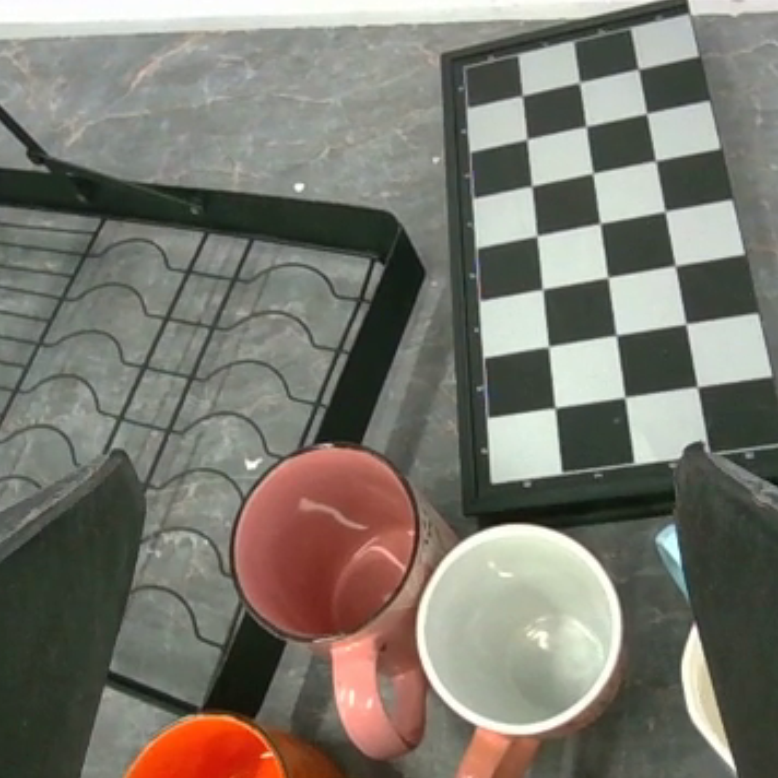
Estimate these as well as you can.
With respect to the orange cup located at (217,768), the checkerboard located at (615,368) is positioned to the right in the frame.
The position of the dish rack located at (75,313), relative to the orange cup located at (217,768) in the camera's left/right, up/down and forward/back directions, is 13.7 cm to the left, 22.0 cm up and 20.0 cm forward.
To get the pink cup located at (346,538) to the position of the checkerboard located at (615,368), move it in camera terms 13.5 cm to the right, 8.2 cm up and 2.5 cm forward.
